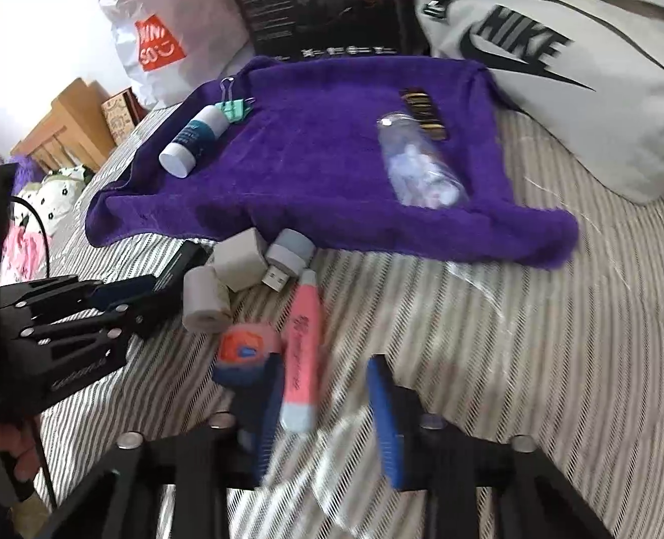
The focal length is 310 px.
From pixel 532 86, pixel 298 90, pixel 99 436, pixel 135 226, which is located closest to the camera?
pixel 99 436

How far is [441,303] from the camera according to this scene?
155 millimetres

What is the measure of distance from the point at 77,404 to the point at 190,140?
0.833 ft

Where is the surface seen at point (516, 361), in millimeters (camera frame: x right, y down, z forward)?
(93, 45, 130)

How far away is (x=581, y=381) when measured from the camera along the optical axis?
113 millimetres

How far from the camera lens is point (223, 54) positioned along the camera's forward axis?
13.48 inches

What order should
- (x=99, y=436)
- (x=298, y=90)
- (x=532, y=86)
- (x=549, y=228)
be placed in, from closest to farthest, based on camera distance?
(x=549, y=228)
(x=99, y=436)
(x=532, y=86)
(x=298, y=90)

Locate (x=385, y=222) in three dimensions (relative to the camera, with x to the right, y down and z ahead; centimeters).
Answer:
(2.7, -2.4, 15.1)

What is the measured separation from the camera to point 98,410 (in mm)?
162

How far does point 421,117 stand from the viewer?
21.9 cm

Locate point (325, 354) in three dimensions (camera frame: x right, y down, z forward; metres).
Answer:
(-0.003, 0.044, 0.156)

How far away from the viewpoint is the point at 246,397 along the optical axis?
8.7cm

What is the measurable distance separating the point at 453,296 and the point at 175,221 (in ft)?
0.645

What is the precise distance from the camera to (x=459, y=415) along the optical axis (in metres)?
0.124

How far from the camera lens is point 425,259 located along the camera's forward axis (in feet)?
0.558

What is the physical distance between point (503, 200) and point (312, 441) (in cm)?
14.9

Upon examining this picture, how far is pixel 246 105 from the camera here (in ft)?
0.965

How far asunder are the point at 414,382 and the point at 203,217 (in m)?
0.165

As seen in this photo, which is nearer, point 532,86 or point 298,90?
point 532,86

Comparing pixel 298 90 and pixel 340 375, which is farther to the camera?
pixel 298 90

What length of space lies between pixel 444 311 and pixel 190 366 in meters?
0.150

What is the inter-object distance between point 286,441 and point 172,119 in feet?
1.145

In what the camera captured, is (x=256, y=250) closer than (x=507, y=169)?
Yes
